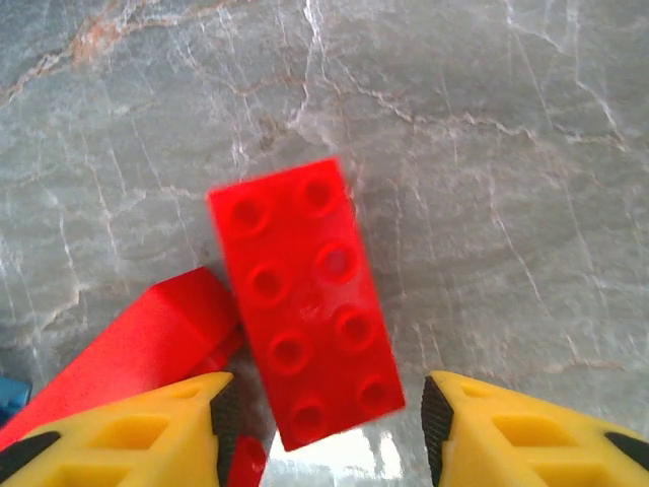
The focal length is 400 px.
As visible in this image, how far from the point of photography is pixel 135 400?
0.244ft

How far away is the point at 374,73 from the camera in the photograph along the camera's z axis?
0.358 feet

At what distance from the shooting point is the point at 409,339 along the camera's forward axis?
114 mm

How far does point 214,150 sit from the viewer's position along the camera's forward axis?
11.3 cm

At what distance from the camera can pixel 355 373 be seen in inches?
3.32

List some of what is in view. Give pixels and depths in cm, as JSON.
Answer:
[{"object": "red two-by-four lego", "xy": [305, 305], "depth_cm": 7.8}]

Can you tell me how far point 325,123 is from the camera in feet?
0.36

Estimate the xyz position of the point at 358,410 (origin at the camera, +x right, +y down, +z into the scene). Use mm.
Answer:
(6, 37, 86)

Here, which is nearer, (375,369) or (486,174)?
(375,369)

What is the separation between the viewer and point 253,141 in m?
0.11

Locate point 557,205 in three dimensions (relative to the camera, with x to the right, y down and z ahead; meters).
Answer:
(0.063, -0.010, 0.109)

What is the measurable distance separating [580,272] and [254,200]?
0.303 ft

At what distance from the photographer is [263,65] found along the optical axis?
0.11 m

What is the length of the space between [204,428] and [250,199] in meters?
0.04

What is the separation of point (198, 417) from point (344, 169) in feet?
0.23

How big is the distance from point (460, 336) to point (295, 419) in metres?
0.06

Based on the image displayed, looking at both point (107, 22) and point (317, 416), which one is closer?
point (317, 416)
